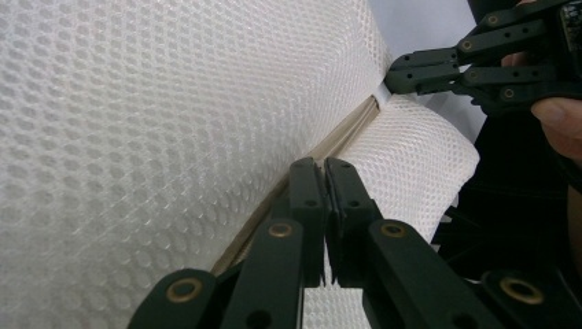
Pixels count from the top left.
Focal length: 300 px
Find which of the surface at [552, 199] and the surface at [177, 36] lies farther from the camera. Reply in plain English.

The surface at [552, 199] is further away.

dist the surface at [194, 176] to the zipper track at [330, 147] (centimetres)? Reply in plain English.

They're about 6.8 centimetres apart.

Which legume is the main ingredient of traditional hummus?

Chickpeas

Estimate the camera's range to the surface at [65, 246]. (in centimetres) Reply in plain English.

It's about 8.4 centimetres away.

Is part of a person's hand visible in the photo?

Yes, part of a hand can be seen at the right edge.

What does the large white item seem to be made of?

It seems to be made of a mesh fabric.

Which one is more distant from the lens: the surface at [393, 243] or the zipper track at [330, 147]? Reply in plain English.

Probably the zipper track at [330, 147].

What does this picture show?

Two dark jointed grippers are at a beige strip running along a white mesh item, with part of a hand at the right edge.

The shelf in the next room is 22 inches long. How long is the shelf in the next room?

The shelf is 22 inches long.

